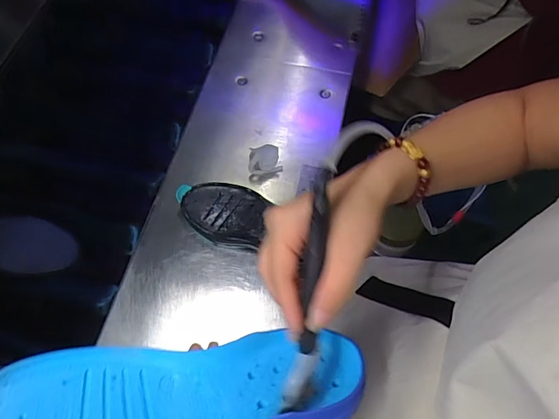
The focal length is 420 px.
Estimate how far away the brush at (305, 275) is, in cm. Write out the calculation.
Edge pixels: (327, 167), (296, 408)
Actual span across the view ~ 15.9 cm
Span in pixels = sqrt((327 - 296)**2 + (408 - 167)**2) = 243 px
Distance from the camera = focal length * actual span / span in pixels = 420 * 15.9 / 243 = 27.5 cm
